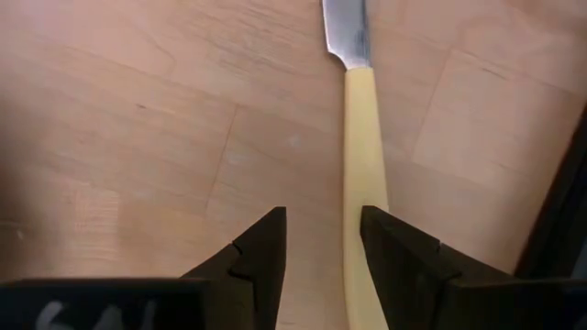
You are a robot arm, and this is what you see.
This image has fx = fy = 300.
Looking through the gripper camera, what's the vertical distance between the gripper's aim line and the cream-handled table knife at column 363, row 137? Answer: 2.4 cm up
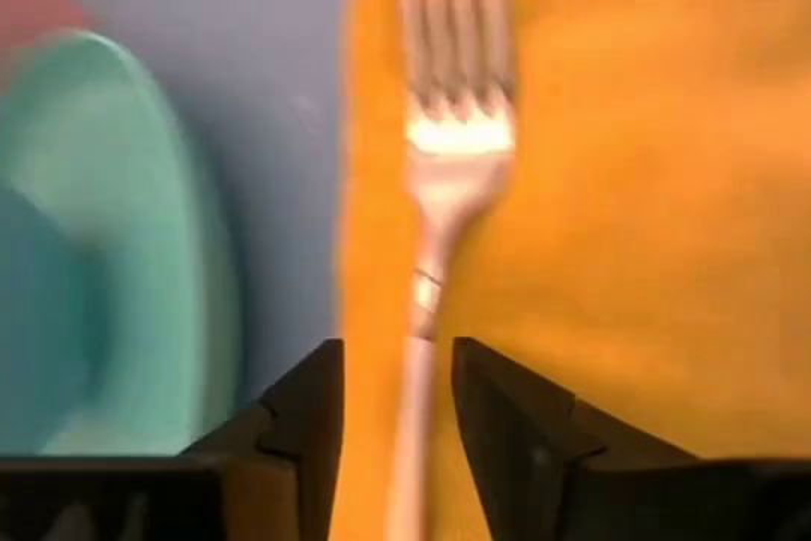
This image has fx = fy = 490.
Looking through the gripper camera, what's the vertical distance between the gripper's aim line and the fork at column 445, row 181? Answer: 3.5 cm up
